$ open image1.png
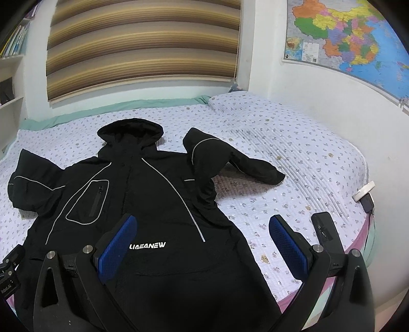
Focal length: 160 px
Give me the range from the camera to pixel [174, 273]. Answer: The depth is 0.215 m.
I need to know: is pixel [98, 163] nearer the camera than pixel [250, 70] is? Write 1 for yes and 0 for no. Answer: 1
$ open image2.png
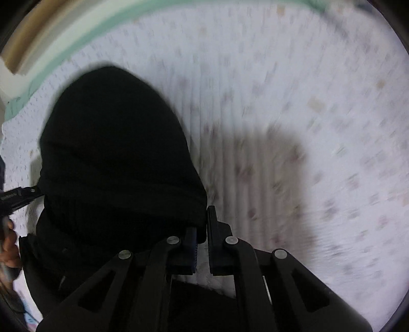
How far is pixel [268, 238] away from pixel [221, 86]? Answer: Roughly 0.181 m.
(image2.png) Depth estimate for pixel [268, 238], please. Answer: Around 0.133 m.
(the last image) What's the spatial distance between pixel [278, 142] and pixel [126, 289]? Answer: I get 0.172 m.
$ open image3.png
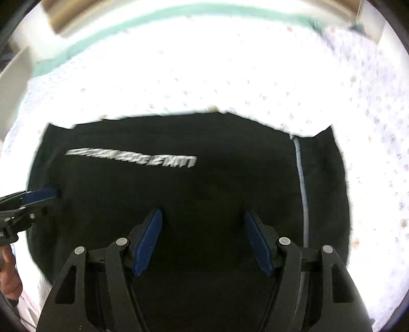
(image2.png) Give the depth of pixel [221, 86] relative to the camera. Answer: About 0.178 m from the camera.
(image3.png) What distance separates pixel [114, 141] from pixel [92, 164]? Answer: It comes to 0.037 m.
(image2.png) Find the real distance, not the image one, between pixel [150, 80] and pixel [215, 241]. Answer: Around 0.237 m.
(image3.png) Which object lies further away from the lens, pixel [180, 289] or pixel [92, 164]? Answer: Pixel [92, 164] is further.
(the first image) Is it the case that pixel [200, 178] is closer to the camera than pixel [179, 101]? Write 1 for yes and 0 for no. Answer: 1
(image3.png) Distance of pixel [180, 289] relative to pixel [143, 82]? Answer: Just about 0.385 m.
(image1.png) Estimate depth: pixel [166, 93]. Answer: Close to 1.016 m.
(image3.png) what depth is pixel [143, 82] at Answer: 0.306 m or so.
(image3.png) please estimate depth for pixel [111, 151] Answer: Around 0.153 m.
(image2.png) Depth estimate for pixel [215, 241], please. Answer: 0.081 m.
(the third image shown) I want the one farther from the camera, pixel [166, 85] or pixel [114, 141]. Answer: Pixel [166, 85] is the farther one.
